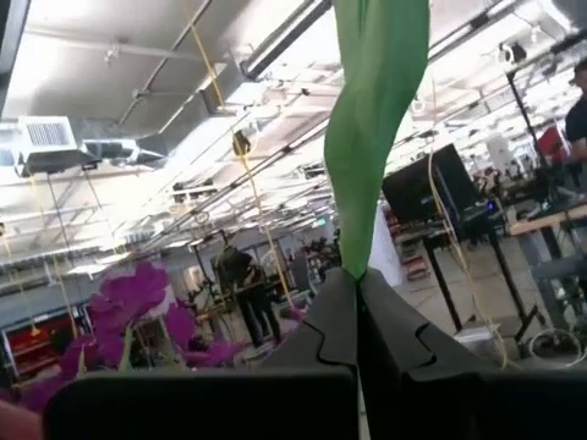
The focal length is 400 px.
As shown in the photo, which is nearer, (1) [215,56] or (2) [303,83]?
(1) [215,56]

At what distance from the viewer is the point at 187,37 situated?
3222 millimetres

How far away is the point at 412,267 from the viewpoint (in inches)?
155.73

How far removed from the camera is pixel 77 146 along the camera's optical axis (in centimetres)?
337.9

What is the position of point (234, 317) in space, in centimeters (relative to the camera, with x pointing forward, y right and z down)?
(477.5, -70.6, 116.7)

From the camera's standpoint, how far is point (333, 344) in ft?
0.212

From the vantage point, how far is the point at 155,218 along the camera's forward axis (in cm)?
523.9

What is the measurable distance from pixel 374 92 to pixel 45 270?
5.523m

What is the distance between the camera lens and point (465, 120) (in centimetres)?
472.8

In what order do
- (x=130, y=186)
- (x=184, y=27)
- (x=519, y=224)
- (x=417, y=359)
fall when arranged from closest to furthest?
(x=417, y=359) < (x=519, y=224) < (x=184, y=27) < (x=130, y=186)

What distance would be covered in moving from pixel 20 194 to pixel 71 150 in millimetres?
1237

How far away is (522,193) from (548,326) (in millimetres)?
1060

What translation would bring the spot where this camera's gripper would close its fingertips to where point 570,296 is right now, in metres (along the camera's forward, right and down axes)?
(2.498, 1.904, 0.512)

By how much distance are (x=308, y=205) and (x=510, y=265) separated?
276.3cm

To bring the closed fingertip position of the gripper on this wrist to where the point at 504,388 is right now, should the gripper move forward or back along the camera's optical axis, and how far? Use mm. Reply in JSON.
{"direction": "back", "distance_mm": 73}

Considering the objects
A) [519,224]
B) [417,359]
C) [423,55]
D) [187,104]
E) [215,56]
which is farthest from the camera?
[187,104]

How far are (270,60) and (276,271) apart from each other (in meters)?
2.448

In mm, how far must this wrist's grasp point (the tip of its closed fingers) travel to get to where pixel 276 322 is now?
4780

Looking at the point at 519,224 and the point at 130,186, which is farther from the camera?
the point at 130,186

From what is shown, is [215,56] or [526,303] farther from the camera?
[215,56]

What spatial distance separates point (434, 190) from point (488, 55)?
9.022 feet

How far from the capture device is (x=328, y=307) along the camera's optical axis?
79 mm

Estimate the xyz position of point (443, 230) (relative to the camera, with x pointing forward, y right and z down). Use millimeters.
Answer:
(2981, 1158, 80)

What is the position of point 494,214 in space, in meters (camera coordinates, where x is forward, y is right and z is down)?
(2.972, 1.564, -0.043)

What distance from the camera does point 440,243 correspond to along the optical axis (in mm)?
3346

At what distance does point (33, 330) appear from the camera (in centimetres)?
450.9

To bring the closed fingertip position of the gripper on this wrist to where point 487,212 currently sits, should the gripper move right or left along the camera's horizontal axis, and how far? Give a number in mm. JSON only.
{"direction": "right", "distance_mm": 1472}
